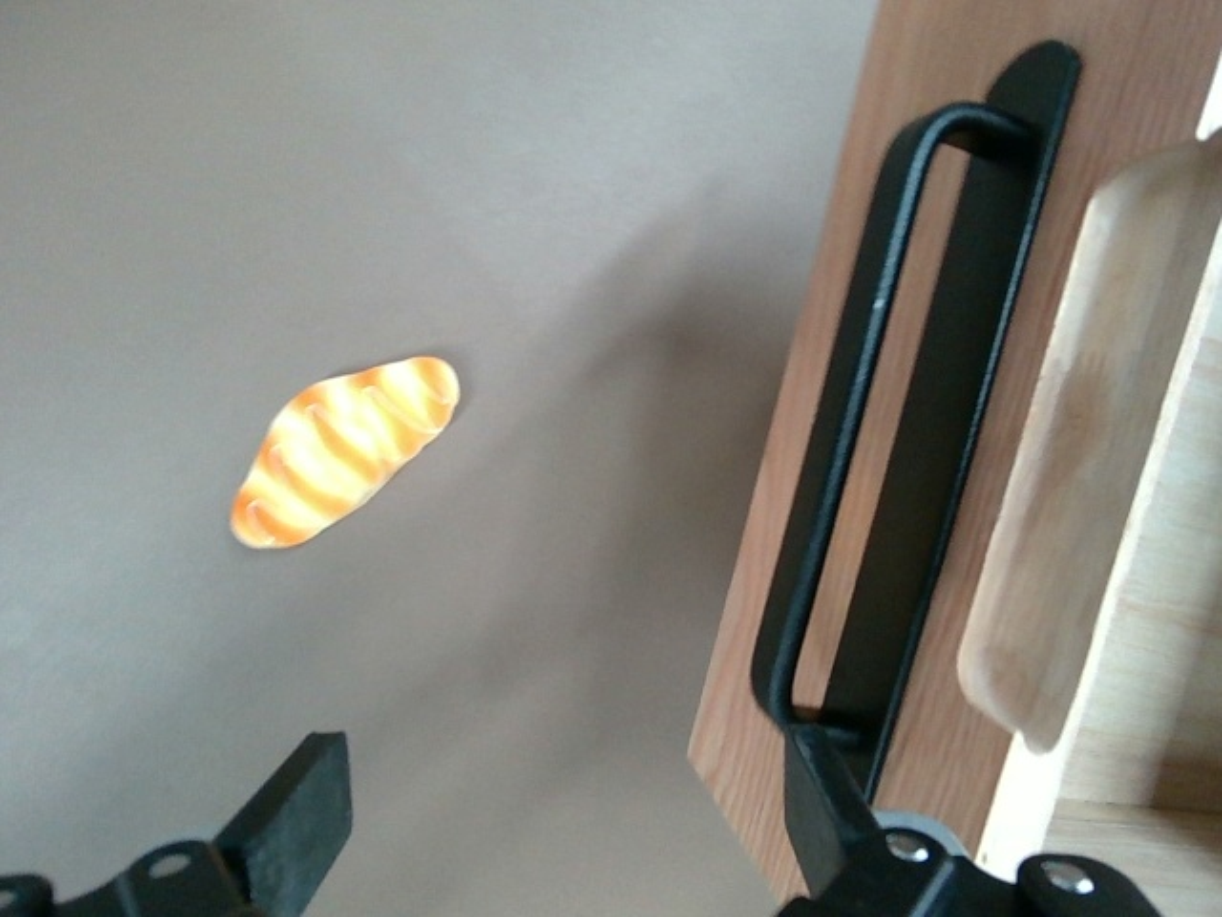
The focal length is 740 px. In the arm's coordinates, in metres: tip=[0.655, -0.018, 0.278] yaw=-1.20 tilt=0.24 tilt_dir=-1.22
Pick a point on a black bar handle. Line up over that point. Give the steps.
Black bar handle: at (860, 402)
Going straight down, the gripper lands at: (478, 483)
Error right in the picture ≈ 0.076 m
Error up in the picture ≈ 0.065 m
Picture right, in the arm's axes = (cos(yaw), sin(yaw)) = (cos(-1.20), sin(-1.20)) = (0.362, -0.932)
Picture up, in the arm's axes = (-sin(yaw), cos(yaw)) = (0.932, 0.362)
Move = error right × picture right + error up × picture up = 0.076 × (0.362, -0.932) + 0.065 × (0.932, 0.362) = (0.088, -0.047) m
Target = tip + move = (0.655, -0.018) + (0.088, -0.047) = (0.743, -0.065) m
Distance to move = √(0.088² + (-0.047)²) = 0.100 m
Lined up before moving (within 0.02 m)? 0.100 ≥ 0.02, so no
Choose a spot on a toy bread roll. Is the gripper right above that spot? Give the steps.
Toy bread roll: at (346, 449)
Going straight down, the gripper lands at: (478, 483)
Error right in the picture ≈ -0.066 m
Error up in the picture ≈ 0.028 m
Picture right, in the arm's axes = (cos(yaw), sin(yaw)) = (cos(-1.20), sin(-1.20)) = (0.362, -0.932)
Picture up, in the arm's axes = (-sin(yaw), cos(yaw)) = (0.932, 0.362)
Move = error right × picture right + error up × picture up = -0.066 × (0.362, -0.932) + 0.028 × (0.932, 0.362) = (0.002, 0.072) m
Target = tip + move = (0.655, -0.018) + (0.002, 0.072) = (0.657, 0.054) m
Distance to move = √(0.002² + 0.072²) = 0.072 m
Lined up (within 0.02 m)? 0.072 ≥ 0.02, so no
